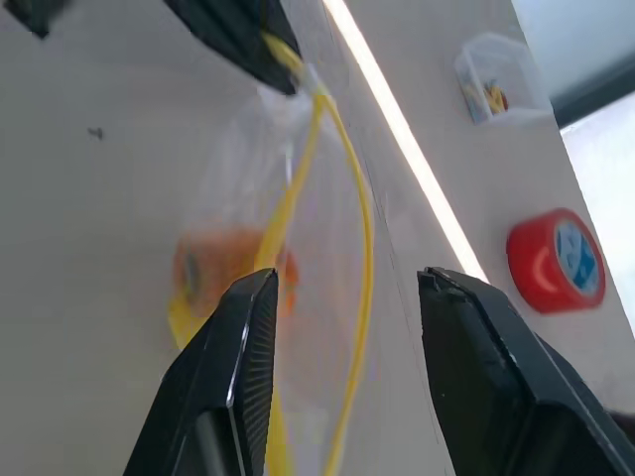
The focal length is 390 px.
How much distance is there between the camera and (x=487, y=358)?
63 mm

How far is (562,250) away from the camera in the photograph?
409 mm

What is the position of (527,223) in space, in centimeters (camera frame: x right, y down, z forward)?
(24.2, -1.5, 43.8)

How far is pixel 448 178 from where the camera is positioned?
412mm

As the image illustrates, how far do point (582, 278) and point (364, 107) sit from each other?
0.295 m

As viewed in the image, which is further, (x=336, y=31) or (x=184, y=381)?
(x=336, y=31)

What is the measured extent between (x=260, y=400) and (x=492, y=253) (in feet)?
1.317

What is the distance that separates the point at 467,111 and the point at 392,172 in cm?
17.3

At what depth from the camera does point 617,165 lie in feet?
2.550

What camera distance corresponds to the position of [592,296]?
41.2cm

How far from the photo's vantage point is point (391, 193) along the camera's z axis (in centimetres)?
35.7

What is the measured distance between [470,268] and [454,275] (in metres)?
0.333

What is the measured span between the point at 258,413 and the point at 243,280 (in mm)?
29

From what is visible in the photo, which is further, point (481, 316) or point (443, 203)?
point (443, 203)

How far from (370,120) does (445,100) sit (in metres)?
0.133

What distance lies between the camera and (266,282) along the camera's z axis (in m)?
0.087

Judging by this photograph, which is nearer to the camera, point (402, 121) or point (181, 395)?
point (181, 395)

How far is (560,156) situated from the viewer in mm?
561

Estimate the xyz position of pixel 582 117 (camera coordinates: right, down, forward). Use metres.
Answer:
(0.568, -0.251, 0.813)

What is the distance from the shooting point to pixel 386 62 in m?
0.410

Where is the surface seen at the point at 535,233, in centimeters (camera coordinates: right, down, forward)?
(24.0, -0.4, 41.8)
